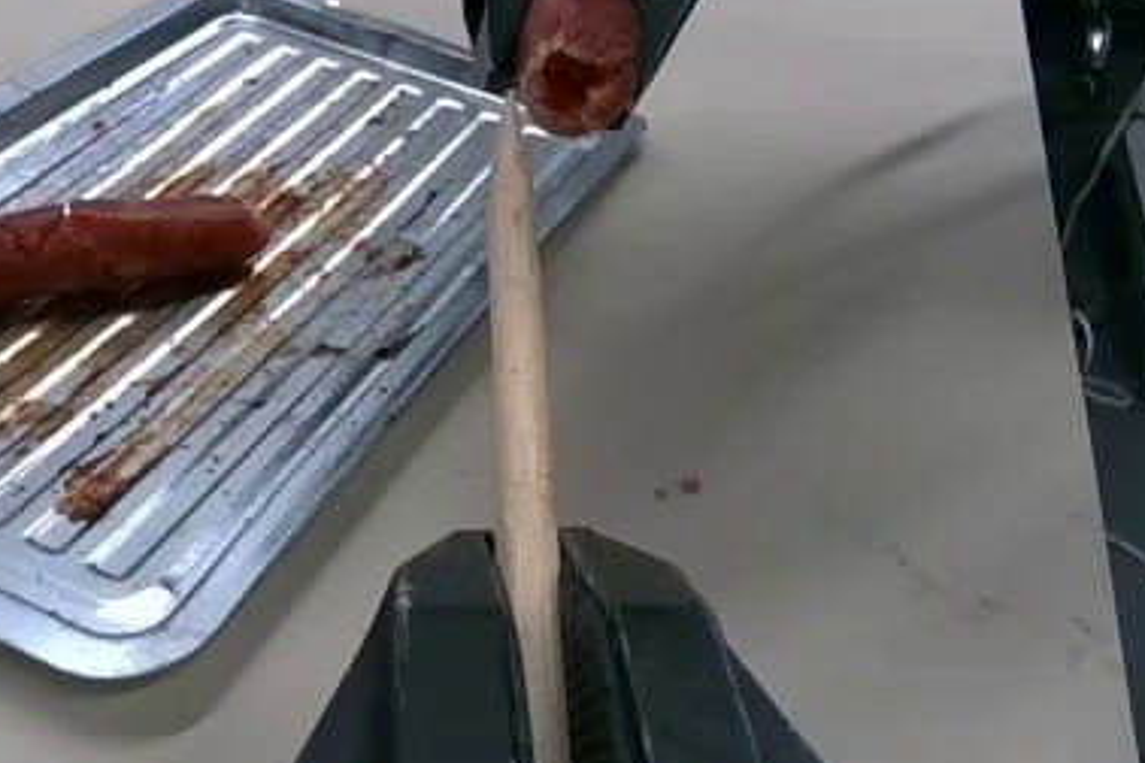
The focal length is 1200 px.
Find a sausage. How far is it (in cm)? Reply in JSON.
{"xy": [198, 243], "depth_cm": 26.2}
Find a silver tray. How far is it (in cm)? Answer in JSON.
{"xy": [83, 479], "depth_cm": 22.0}
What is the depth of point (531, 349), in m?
0.118
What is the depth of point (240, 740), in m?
0.186
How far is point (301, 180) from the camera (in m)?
0.306
